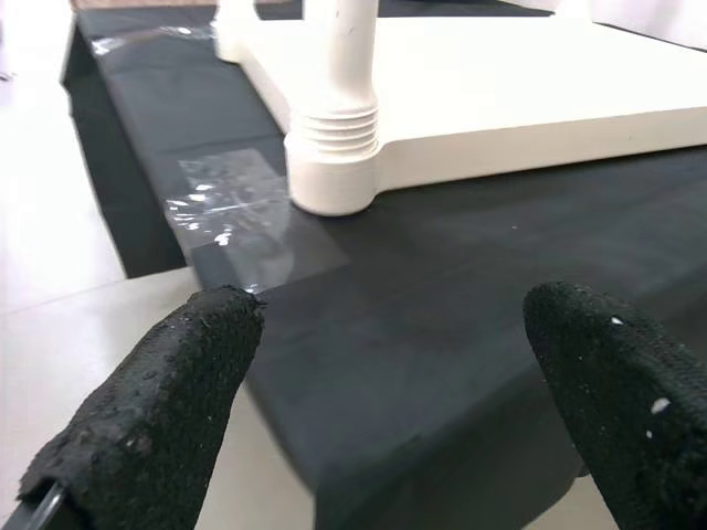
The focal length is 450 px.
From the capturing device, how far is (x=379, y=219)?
26.8 cm

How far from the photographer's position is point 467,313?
0.689ft

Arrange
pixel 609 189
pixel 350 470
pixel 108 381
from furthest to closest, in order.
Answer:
1. pixel 609 189
2. pixel 350 470
3. pixel 108 381

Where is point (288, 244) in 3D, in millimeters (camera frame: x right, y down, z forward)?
(-36, -10, 241)

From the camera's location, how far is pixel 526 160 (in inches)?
12.48

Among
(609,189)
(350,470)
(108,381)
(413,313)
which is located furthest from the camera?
(609,189)

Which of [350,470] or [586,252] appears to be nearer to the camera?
[350,470]

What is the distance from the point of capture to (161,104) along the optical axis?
1.304ft

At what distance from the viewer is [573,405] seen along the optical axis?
0.273ft

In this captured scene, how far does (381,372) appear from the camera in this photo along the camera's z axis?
180 millimetres

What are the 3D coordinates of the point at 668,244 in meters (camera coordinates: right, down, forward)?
(0.185, -0.011, 0.265)

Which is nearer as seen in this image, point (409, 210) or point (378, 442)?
point (378, 442)

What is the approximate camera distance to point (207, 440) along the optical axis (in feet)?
0.246

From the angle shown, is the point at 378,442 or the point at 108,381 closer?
the point at 108,381

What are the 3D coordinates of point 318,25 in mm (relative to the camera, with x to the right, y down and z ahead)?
(-18, -113, 213)

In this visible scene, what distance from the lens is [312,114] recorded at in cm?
22.9

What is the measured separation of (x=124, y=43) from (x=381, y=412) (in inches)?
22.96

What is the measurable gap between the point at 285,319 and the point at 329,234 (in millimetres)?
70

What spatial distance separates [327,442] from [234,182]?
0.192 m

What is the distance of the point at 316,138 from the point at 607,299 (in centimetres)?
18.1

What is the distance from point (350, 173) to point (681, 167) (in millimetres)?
287

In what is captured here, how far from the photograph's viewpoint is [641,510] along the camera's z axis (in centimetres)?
6.5

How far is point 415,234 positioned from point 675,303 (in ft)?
0.473
